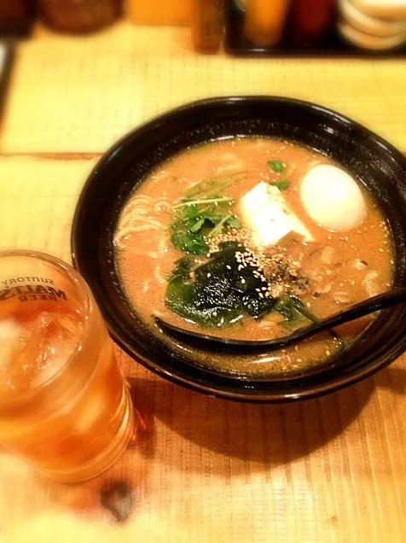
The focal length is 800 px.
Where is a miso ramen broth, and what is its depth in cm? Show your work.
Position in the image: (252, 250)
Edge pixels: (117, 235), (393, 263)
Size in the image = sqrt((393 - 117)^2 + (263 - 235)^2) = 277 px
Real size ≈ 18.3 cm
Depth = focal length * real size / size in the image = 800 * 18.3 / 277 = 52.9 cm
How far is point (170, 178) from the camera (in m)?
0.558
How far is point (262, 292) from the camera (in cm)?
50.4
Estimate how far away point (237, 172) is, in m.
0.570
